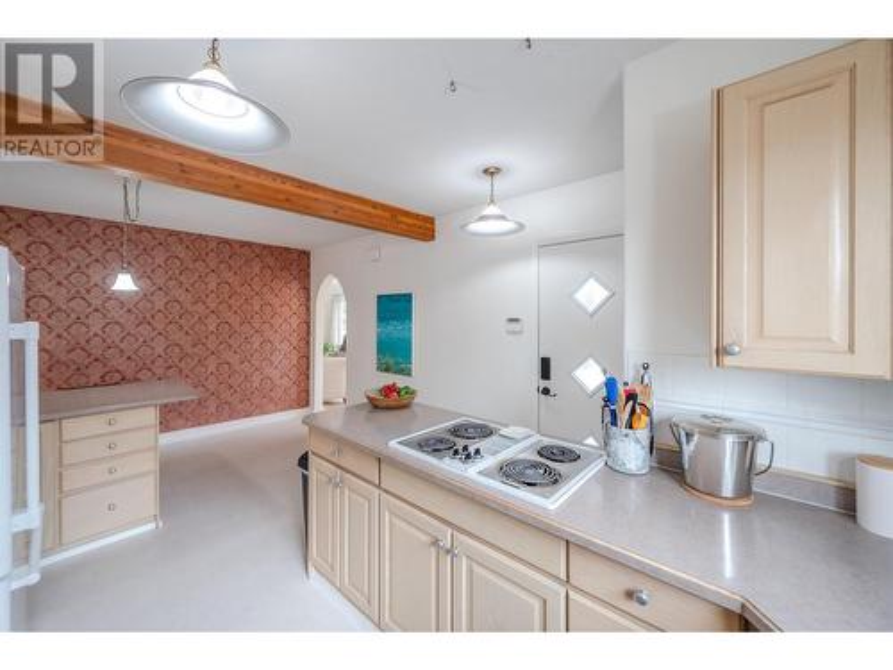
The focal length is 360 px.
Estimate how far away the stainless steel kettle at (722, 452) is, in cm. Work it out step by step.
Edge pixels: (676, 445), (774, 445)
True span ≈ 29.3 cm
Span in pixels = 774 - 676 = 98 px
Depth = focal length × true span / span in pixels = 360 × 29.3 / 98 = 107.6 cm
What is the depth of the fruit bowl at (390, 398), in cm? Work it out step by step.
Edge pixels: (365, 396), (416, 396)
True span ≈ 29.5 cm
Span in pixels = 416 - 365 = 51 px
Depth = focal length × true span / span in pixels = 360 × 29.5 / 51 = 208.2 cm
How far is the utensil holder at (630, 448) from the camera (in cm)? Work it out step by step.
Edge pixels: (627, 428), (628, 474)
True span ≈ 16.0 cm
Span in pixels = √((628 - 627)² + (474 - 428)²) = 46 px
Depth = focal length × true span / span in pixels = 360 × 16.0 / 46 = 125.2 cm
